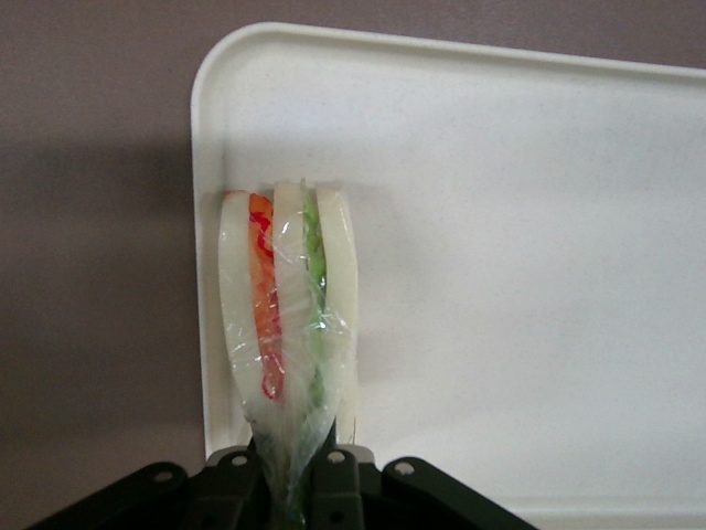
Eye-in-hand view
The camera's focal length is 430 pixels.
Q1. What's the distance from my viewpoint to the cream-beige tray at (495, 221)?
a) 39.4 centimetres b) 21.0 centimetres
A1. b)

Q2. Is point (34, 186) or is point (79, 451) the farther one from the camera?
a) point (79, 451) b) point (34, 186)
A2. a)

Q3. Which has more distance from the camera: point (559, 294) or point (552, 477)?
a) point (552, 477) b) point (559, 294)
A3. a)

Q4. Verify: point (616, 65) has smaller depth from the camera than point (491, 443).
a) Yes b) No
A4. a)

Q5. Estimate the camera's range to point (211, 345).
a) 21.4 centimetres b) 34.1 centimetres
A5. a)

